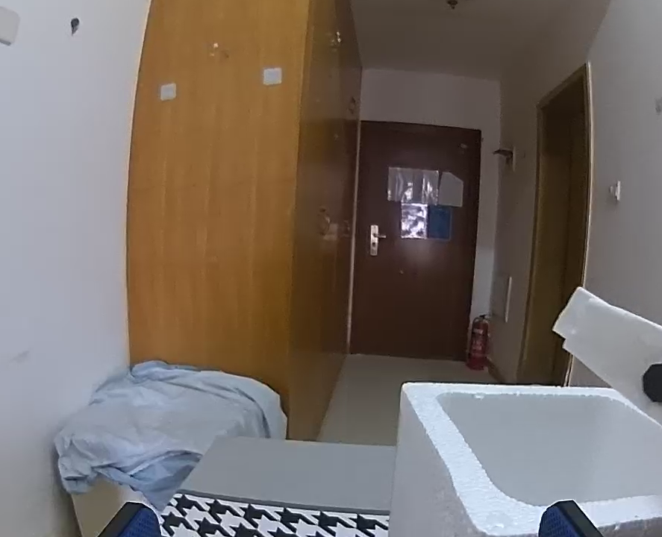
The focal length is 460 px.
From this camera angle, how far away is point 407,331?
3.92m

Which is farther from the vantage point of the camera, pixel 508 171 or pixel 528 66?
pixel 508 171

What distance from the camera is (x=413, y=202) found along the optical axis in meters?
3.86

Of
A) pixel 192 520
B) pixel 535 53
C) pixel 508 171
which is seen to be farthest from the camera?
pixel 508 171

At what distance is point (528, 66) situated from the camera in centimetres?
290.3

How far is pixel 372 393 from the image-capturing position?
2974 millimetres

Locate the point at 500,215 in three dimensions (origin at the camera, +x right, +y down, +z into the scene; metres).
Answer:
(1.399, -0.484, 3.670)

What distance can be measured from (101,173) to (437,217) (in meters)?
3.01

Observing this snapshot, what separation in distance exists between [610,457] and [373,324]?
370.6cm

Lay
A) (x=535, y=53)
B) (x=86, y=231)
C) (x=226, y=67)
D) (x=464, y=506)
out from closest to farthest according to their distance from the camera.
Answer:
(x=464, y=506) < (x=86, y=231) < (x=226, y=67) < (x=535, y=53)

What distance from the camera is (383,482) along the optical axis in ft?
1.49

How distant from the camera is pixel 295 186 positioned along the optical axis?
1.42m

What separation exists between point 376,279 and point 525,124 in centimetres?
179.4

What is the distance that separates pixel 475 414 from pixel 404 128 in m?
3.84

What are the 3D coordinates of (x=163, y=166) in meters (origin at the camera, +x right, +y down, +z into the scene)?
(-0.557, -0.362, 1.455)

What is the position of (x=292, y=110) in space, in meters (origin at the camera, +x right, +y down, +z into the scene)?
(-0.121, -0.509, 1.399)

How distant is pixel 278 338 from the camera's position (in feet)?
4.76

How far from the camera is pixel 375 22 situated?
2.93 metres

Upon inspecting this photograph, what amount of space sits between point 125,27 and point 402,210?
290.1 cm

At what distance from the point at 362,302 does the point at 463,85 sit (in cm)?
216.6

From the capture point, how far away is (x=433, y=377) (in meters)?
3.38

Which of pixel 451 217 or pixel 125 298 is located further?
pixel 451 217

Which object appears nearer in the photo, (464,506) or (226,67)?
(464,506)
